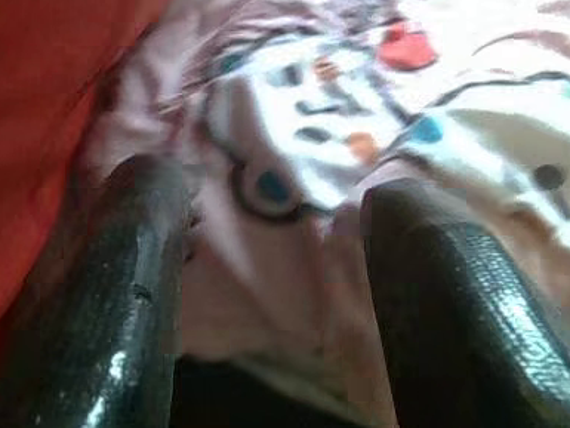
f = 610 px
1. Estimate the distance between the camera and the spot at [437, 70].
About 0.512 m.
2. Estimate the distance between the camera and the spot at [98, 308].
About 0.060 m.
3. Estimate the distance between the camera and the spot at [225, 71].
About 0.469 m.
4. Estimate the distance between the camera and the spot at [271, 325].
About 0.429 m.
